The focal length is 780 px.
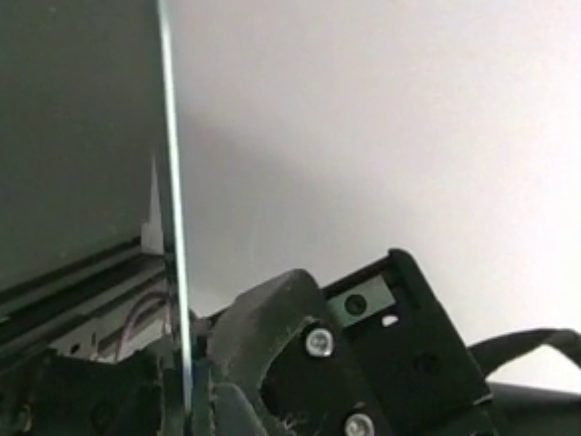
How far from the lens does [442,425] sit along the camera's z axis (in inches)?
7.88

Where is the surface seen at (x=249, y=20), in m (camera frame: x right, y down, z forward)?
(-0.040, -0.194, 0.762)

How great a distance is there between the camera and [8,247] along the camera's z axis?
1.518 feet

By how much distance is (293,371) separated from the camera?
0.626ft

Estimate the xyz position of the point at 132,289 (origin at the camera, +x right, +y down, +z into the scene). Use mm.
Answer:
(-137, 61, 670)

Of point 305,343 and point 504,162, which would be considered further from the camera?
point 504,162

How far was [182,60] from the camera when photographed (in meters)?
0.775

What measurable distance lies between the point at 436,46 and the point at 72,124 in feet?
1.195

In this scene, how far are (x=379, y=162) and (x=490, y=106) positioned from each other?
0.112 meters

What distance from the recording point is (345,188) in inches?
30.17

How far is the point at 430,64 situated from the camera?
74.1cm

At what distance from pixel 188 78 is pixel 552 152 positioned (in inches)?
13.64

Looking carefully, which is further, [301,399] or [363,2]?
[363,2]

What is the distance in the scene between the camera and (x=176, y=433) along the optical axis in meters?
0.078

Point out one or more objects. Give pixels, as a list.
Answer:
- card (176, 166)

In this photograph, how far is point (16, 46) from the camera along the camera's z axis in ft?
1.457

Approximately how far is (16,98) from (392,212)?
1.344 feet

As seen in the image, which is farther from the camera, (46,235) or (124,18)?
(124,18)
